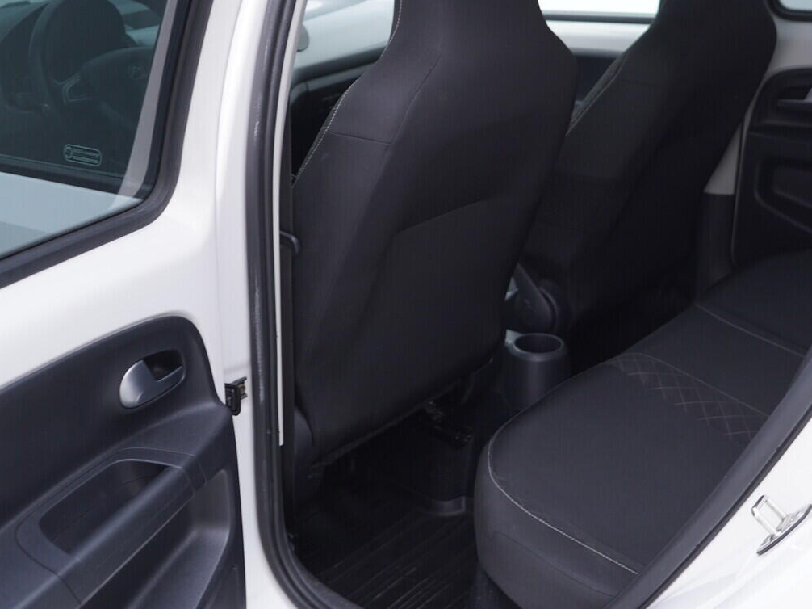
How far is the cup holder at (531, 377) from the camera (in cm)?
193.0
